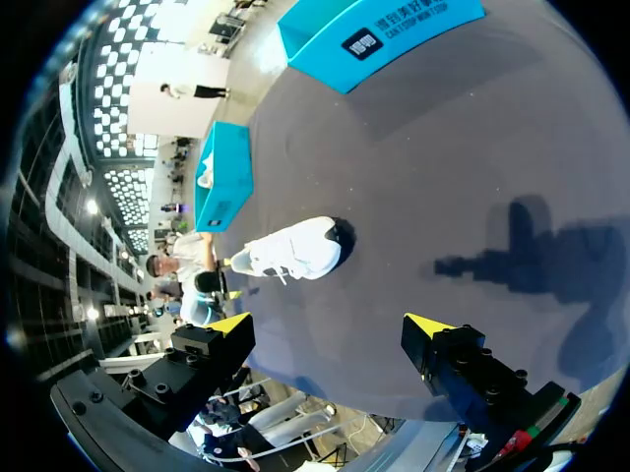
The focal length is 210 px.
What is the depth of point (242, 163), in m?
0.611
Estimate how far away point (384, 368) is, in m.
0.311
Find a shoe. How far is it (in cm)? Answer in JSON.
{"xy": [296, 249], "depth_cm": 34.6}
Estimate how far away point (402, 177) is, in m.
0.280
